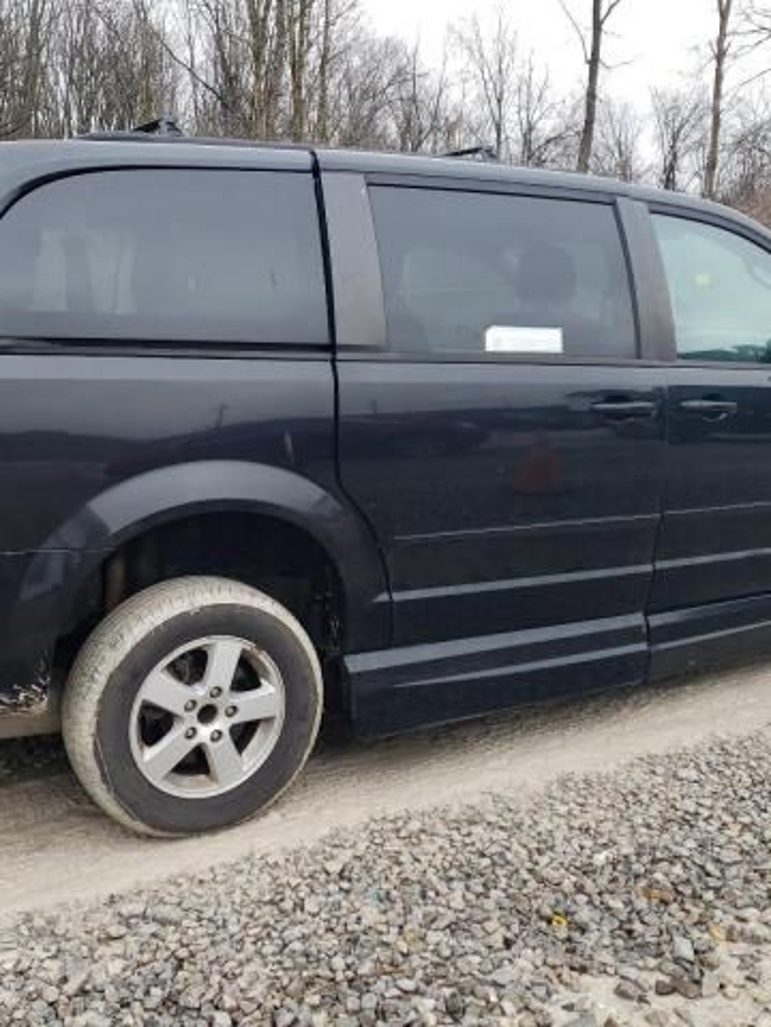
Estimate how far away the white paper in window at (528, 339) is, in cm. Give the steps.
Edges: (483, 339), (563, 341)
Physical span: about 25.1 cm
Span in pixels = sqrt((563 - 483)^2 + (341 - 339)^2) = 80 px
Focal length: about 1040 px
Distance = focal length * physical span / span in pixels = 1040 * 25.1 / 80 = 326.3 cm
